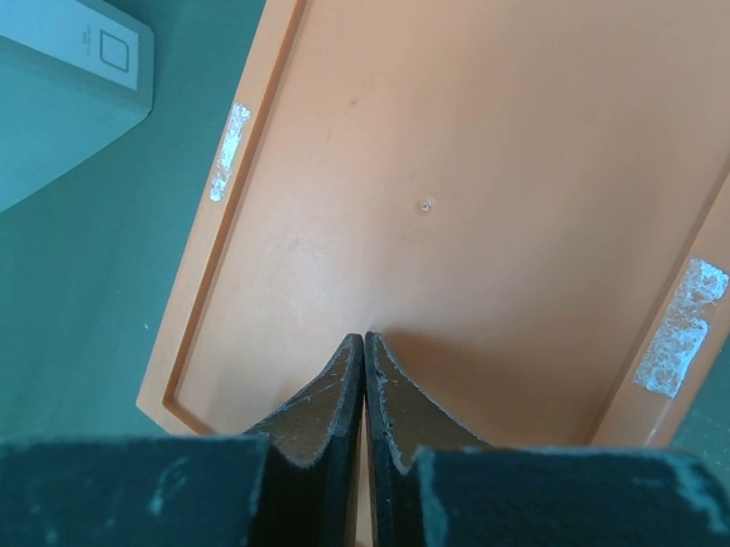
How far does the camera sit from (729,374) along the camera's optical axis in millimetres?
224

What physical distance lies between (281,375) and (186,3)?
361 millimetres

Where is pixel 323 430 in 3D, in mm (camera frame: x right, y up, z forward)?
(-7, -25, 79)

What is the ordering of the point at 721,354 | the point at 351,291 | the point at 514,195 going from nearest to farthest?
the point at 514,195 < the point at 351,291 < the point at 721,354

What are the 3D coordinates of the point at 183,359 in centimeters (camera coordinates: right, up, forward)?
(-6.8, -3.2, 18.7)

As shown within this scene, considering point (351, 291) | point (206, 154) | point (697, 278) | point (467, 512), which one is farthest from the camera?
point (206, 154)

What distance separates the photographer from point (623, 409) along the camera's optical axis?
115 mm

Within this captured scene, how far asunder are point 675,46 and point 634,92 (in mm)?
13

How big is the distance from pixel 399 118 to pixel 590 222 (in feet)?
0.21

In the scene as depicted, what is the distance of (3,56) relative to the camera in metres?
0.32

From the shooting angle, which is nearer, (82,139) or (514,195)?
(514,195)

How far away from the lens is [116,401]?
0.42 meters

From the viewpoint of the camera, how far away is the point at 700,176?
0.11m

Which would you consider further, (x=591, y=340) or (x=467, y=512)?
(x=591, y=340)

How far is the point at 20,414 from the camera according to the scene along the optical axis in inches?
18.90

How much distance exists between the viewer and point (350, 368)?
0.11 metres

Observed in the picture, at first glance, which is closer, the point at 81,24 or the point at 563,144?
the point at 563,144

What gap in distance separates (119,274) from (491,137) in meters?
0.38

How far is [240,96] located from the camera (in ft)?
0.57

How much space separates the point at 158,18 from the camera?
1.356 feet

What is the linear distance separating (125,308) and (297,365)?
1.008 feet

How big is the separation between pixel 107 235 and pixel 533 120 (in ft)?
1.32

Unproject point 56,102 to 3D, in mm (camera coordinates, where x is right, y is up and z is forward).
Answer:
(-233, 128, 376)
